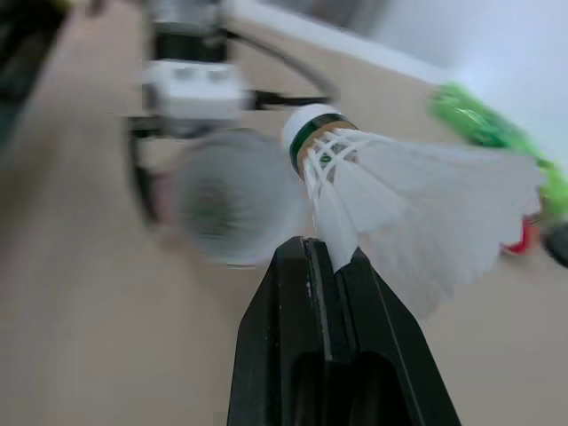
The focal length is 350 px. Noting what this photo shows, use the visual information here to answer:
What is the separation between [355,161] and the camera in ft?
0.36

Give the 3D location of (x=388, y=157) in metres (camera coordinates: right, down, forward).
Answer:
(0.031, -0.017, 0.106)

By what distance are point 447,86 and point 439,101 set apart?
0.04 m

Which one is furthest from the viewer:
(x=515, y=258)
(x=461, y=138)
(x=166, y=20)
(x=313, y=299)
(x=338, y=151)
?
(x=461, y=138)

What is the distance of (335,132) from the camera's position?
0.12 m

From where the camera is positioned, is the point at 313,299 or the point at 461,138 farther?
the point at 461,138

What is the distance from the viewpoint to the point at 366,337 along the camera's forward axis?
60 mm

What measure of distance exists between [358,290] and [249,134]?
0.12m

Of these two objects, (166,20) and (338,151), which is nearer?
(338,151)

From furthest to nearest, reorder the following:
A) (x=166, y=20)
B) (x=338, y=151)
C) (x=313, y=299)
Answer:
(x=166, y=20) → (x=338, y=151) → (x=313, y=299)

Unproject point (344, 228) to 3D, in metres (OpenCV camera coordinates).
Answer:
(0.014, 0.003, 0.083)

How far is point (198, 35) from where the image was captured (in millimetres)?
248

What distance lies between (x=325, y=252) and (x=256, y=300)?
19mm

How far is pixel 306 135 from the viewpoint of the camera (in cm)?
14.1

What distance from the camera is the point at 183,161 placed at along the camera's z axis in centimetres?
16.5

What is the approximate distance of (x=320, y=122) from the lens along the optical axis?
0.14 meters

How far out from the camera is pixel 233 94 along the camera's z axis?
0.20m

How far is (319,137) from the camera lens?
12.7 cm

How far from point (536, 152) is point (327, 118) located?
0.65 meters

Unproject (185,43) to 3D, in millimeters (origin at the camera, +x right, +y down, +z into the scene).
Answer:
(-71, -121, 243)

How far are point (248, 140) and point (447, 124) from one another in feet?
1.97

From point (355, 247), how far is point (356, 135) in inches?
1.92

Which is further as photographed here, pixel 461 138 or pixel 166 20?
pixel 461 138
